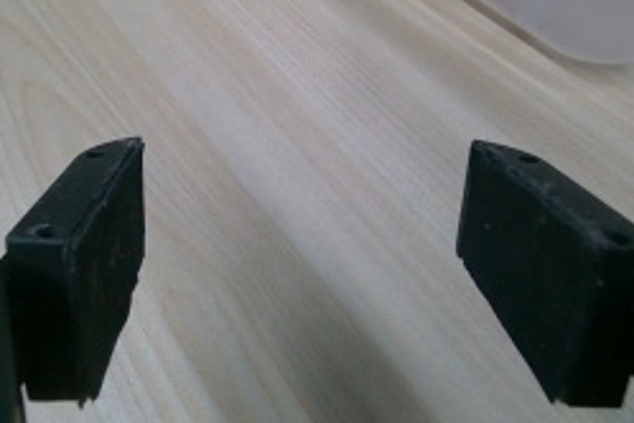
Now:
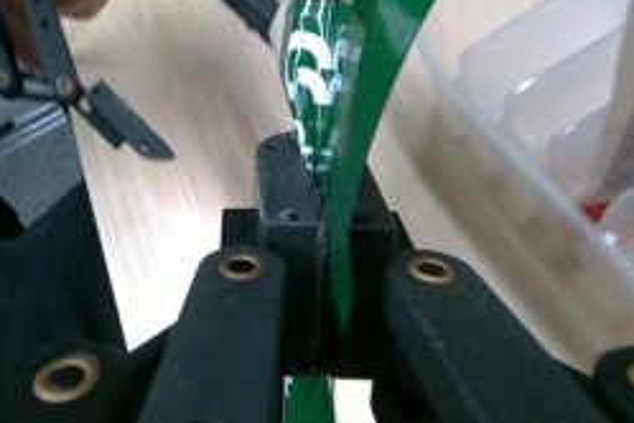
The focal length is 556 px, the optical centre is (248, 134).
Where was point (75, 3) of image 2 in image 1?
out of view
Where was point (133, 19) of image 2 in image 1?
out of view
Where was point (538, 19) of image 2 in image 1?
out of view
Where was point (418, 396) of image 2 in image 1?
on the gripper
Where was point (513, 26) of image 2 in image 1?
out of view
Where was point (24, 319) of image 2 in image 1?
out of view
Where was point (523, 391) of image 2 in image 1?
on the gripper
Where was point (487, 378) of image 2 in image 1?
on the gripper
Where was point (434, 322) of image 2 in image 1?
on the gripper
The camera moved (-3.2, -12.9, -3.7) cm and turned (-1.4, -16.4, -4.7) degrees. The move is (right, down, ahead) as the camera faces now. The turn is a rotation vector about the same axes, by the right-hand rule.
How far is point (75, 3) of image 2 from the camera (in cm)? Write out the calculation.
Same point in image 1: out of view, so can't triangulate
Depth by eye: about 25.9 cm
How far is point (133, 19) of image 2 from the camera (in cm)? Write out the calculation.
Same point in image 1: out of view, so can't triangulate
Depth by eye: about 40.4 cm
